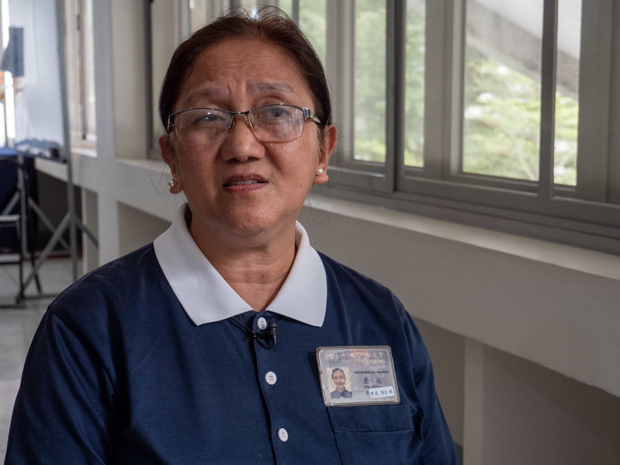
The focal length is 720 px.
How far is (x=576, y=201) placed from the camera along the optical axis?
5.52ft

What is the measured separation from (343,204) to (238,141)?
1.44 meters

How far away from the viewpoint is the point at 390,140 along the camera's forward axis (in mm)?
2366

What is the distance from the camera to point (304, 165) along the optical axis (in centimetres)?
115

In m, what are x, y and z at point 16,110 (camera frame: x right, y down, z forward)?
(-2.50, -1.05, 6.15)

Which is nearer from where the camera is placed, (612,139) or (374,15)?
(612,139)

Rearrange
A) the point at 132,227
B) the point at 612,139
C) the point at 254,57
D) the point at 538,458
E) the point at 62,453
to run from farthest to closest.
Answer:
the point at 132,227 > the point at 538,458 > the point at 612,139 > the point at 254,57 > the point at 62,453

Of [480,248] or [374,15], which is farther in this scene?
[374,15]

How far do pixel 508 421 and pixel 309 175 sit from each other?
1.03m

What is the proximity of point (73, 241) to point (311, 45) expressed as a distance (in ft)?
13.9

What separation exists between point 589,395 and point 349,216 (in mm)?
843

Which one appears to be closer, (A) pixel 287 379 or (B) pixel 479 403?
(A) pixel 287 379

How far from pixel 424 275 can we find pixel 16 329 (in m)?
3.63

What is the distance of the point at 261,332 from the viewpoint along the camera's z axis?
109 cm

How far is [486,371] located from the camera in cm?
183

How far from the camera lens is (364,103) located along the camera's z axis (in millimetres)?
2640

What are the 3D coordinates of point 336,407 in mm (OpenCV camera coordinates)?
(39, 264, 1081)

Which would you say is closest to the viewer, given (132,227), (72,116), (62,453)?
(62,453)

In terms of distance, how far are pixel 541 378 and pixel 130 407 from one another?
4.05 feet

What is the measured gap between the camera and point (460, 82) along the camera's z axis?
2.13m

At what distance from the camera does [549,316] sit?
152 centimetres

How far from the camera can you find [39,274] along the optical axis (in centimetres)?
677

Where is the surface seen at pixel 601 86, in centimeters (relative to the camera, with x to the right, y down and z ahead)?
(64, -32, 159)
